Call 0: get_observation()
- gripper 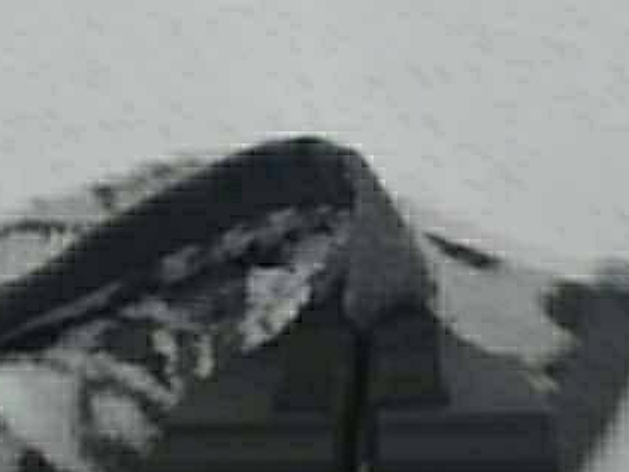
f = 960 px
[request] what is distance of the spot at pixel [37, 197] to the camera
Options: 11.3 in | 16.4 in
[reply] 11.3 in
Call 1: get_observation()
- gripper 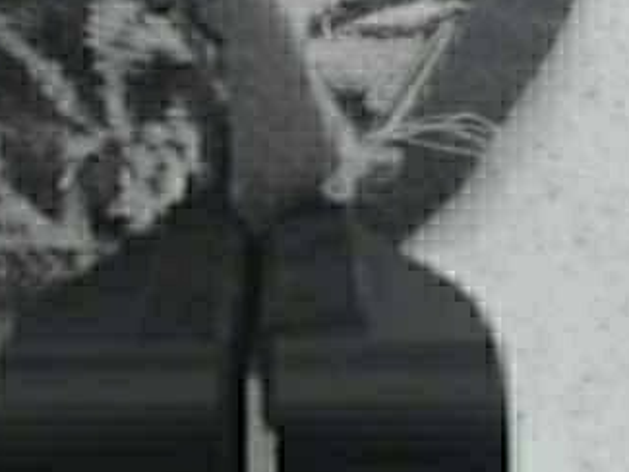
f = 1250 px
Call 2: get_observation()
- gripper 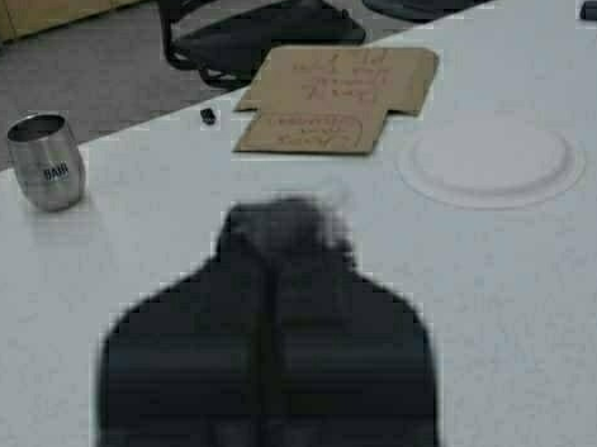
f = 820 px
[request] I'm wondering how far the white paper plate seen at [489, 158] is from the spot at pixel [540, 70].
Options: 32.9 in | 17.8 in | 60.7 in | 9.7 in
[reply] 9.7 in
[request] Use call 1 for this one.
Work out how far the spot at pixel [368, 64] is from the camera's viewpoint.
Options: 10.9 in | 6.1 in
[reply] 10.9 in
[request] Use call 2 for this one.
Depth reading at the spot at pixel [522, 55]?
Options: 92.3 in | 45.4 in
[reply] 45.4 in
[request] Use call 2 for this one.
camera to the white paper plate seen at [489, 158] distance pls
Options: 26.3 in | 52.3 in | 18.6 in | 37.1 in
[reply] 37.1 in
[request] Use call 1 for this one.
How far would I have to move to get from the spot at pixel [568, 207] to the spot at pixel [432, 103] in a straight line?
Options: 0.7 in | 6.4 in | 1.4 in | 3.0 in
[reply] 1.4 in
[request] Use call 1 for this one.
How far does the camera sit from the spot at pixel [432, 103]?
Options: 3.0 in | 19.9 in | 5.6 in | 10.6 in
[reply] 10.6 in
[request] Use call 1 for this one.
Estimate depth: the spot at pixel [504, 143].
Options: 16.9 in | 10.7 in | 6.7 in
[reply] 10.7 in
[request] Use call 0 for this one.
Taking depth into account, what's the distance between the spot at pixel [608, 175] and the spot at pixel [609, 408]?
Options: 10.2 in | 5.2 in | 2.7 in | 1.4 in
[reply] 2.7 in
